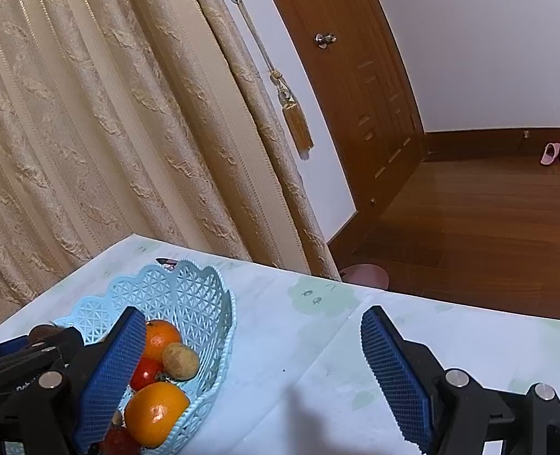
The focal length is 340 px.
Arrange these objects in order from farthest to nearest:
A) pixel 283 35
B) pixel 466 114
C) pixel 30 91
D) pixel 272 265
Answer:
pixel 466 114, pixel 283 35, pixel 272 265, pixel 30 91

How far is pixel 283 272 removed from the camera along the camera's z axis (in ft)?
0.96

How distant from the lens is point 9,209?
591mm

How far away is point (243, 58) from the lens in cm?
84.3

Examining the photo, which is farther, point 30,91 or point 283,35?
point 283,35

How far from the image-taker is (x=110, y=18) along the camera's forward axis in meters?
0.63

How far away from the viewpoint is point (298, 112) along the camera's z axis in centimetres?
119.7

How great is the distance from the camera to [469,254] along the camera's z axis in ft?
4.08

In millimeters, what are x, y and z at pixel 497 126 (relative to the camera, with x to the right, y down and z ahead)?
(1397, -625, 1731)

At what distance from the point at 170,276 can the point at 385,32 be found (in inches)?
82.84

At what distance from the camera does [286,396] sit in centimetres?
17.7

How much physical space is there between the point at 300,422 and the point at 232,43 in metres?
0.91

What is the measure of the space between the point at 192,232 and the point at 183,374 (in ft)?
2.33

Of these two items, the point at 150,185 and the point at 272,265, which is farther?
the point at 272,265

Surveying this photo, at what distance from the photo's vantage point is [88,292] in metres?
0.42

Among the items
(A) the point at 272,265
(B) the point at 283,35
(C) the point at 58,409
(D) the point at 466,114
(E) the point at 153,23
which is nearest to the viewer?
(C) the point at 58,409

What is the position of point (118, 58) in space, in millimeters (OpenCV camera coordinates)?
(-393, -421, 682)

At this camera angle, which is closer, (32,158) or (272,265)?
(32,158)

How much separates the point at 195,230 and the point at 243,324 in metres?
0.68

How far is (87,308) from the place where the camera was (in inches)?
10.45

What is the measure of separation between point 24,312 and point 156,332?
0.38m

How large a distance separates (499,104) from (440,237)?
1034mm

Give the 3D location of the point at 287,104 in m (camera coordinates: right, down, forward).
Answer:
(0.033, -0.452, 1.172)
